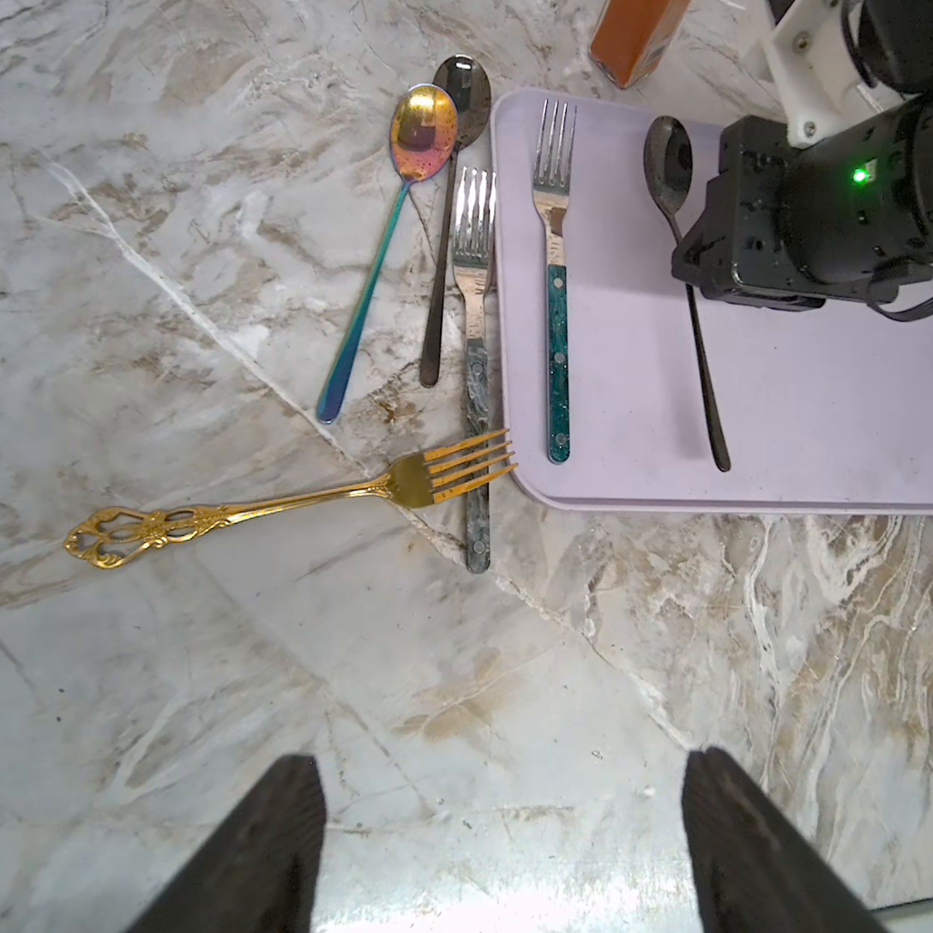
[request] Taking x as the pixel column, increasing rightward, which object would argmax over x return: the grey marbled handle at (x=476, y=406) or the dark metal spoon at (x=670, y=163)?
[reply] the dark metal spoon
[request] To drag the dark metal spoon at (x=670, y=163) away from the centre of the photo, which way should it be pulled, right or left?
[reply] right
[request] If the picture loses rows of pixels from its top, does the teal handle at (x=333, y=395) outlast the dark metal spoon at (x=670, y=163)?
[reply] yes
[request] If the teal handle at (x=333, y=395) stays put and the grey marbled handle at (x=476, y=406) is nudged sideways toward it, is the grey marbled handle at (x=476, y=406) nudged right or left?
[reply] left
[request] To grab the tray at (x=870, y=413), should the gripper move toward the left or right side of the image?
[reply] right
